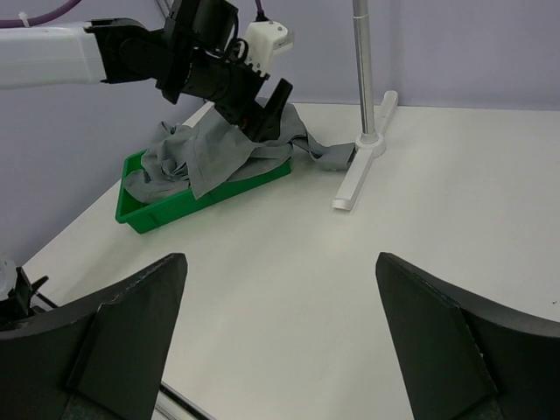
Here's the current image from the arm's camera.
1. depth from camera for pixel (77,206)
I'd say 86.2 cm.
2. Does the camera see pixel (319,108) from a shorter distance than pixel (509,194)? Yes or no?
No
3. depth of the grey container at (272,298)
No grey container in view, so I can't say.
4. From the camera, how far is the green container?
It's about 66.3 cm away.
